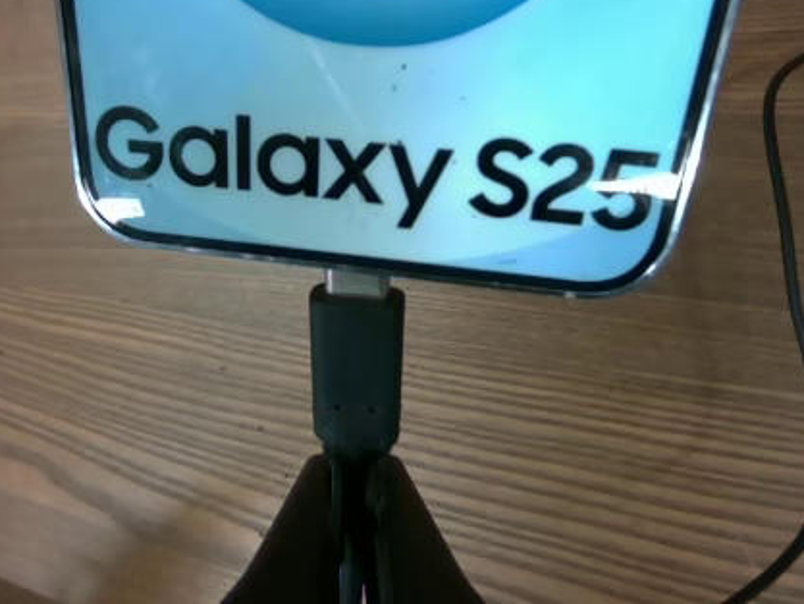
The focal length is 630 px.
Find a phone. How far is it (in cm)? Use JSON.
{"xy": [390, 89], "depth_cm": 6.7}
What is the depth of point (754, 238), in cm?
27.0
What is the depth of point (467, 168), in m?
0.068
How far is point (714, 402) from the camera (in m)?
0.273
